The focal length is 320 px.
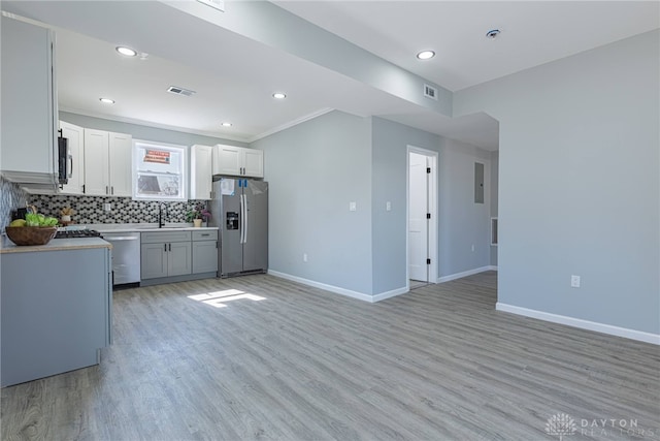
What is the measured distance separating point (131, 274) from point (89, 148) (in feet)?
6.33

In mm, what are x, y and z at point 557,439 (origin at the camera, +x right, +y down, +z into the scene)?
(1121, 1078, 1588)

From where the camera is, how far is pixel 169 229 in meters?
5.12

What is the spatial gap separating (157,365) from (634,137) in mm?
4363

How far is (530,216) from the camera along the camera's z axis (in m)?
3.46

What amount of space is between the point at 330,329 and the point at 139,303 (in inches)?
100

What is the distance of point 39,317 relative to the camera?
2.14 metres

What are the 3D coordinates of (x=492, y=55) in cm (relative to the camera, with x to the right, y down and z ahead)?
(159, -162, 316)

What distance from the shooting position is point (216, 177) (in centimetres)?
584

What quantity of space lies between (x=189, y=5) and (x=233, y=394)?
2.40m

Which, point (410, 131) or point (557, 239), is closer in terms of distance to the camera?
point (557, 239)

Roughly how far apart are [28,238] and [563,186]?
4544 mm

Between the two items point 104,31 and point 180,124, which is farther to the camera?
point 180,124

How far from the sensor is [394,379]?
2166 millimetres

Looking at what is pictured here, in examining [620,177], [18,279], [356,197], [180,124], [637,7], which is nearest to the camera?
[18,279]

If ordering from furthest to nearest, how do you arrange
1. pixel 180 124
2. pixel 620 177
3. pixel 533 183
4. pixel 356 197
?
pixel 180 124, pixel 356 197, pixel 533 183, pixel 620 177

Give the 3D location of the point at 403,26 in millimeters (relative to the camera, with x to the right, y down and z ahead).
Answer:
(612, -1609, 2672)

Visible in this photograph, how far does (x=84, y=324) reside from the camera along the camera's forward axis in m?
2.30

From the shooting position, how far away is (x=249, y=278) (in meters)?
5.52

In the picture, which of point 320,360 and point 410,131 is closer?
point 320,360

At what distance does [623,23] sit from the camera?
2645 millimetres

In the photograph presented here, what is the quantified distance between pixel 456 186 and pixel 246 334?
4208 mm

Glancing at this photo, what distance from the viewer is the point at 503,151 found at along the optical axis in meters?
3.66
